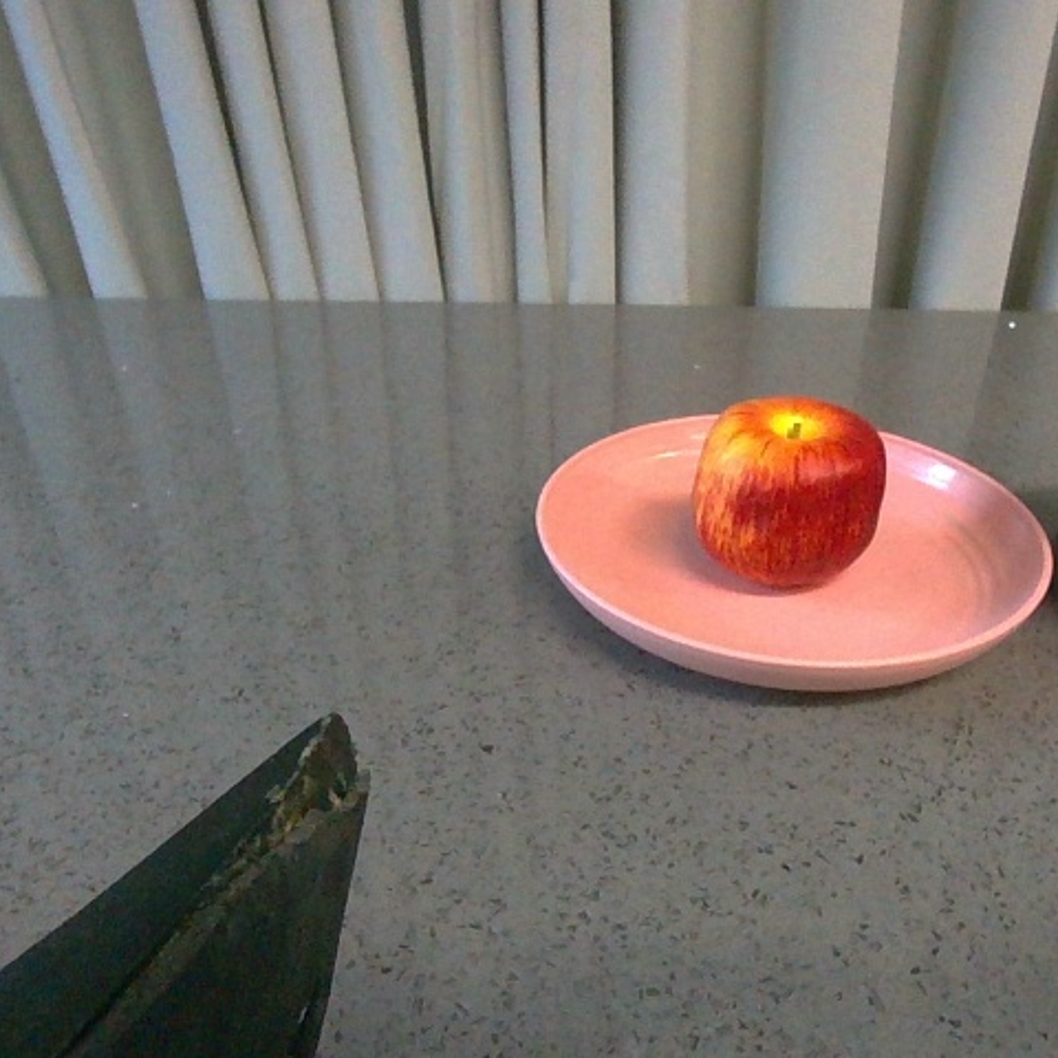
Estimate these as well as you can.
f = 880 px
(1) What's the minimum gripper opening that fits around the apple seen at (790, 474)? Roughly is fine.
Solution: 7 centimetres wide.
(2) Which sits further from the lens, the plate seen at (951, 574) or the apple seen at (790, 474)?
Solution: The plate, by depth.
